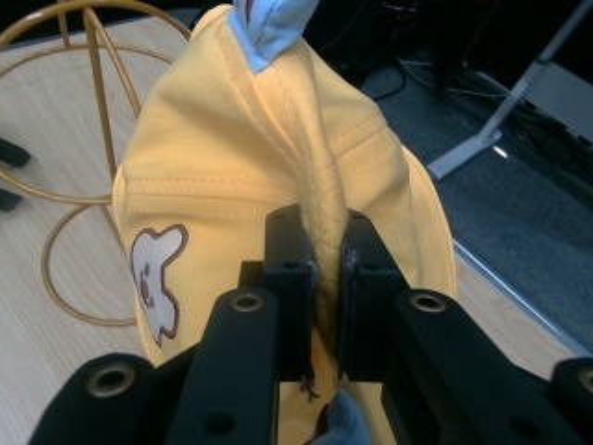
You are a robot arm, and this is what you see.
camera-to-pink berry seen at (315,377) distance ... no pink berry in this image
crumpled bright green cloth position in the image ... not found
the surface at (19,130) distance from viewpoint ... 47.3cm
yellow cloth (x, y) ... (290,167)
